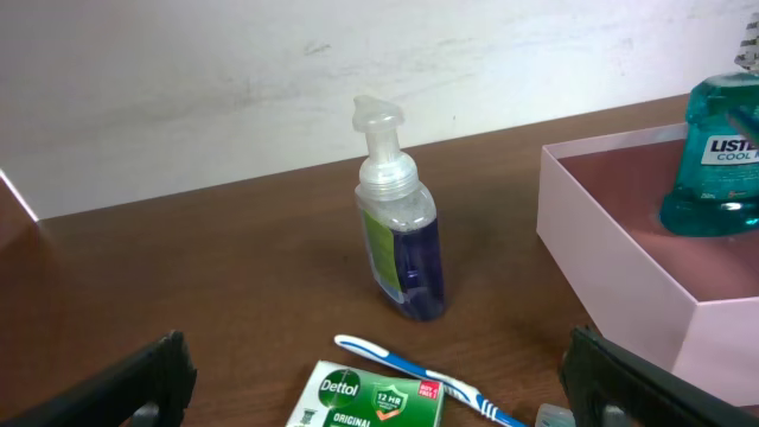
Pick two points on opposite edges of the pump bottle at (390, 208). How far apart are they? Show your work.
True span ≈ 5.4 cm
Opposite edges: (360, 215), (433, 199)
Span in the image = sqrt((433 - 360)^2 + (215 - 199)^2) = 75 px
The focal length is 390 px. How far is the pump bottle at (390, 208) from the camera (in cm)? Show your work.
Depth = focal length * true span / span in the image = 390 * 5.4 / 75 = 28.1 cm
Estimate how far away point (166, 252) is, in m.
0.485
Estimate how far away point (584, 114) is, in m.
0.619
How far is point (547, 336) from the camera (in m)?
0.285
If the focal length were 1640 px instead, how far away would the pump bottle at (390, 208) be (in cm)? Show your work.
Depth = focal length * true span / span in the image = 1640 * 5.4 / 75 = 118.1 cm
